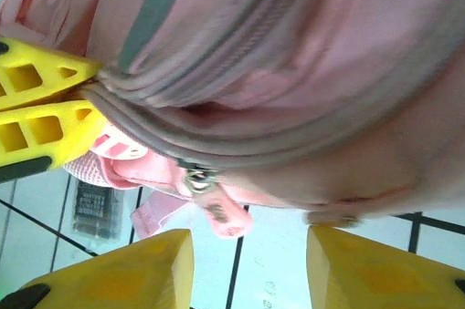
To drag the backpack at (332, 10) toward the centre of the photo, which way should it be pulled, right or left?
left
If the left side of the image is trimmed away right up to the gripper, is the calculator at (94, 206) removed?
yes
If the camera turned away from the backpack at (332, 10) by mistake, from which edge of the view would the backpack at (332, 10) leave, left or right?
right
